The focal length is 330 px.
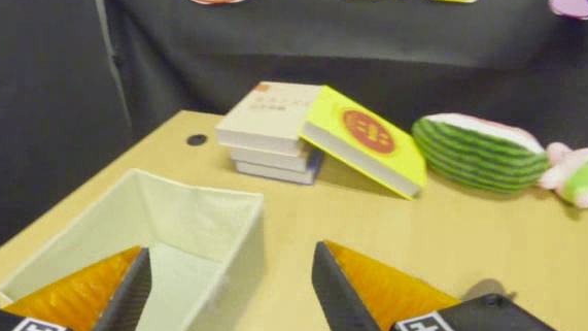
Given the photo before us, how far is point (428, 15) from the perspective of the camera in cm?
68.0

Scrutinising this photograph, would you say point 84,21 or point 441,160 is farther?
point 84,21

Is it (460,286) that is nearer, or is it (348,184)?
(460,286)

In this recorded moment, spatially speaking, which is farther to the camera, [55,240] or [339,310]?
[55,240]

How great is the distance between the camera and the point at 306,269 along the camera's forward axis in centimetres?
47.7

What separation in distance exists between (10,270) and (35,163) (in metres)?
0.51

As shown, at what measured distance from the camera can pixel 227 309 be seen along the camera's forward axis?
329mm

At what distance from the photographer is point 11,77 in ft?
2.00

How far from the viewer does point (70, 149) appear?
0.86 m

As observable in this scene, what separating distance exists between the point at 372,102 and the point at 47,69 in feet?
2.99

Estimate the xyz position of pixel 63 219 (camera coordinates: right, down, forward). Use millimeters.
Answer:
(-449, 146, 544)

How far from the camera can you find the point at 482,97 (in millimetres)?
763

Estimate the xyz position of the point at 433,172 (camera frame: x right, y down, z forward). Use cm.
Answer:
(30.0, 2.8, 67.0)

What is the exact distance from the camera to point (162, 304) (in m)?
0.40

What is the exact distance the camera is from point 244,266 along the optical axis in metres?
0.35

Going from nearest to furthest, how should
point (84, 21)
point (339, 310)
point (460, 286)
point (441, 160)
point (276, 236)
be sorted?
point (339, 310) < point (460, 286) < point (276, 236) < point (441, 160) < point (84, 21)

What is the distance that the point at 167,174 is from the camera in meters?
0.69

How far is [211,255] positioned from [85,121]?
28.86 inches

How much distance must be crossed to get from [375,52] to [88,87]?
0.84 meters

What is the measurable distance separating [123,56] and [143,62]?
8.5 cm

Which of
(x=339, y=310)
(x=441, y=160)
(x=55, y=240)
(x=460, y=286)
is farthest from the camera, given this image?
(x=441, y=160)

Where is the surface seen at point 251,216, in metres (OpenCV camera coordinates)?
(-0.043, 0.062, 0.349)

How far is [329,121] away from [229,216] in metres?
0.27
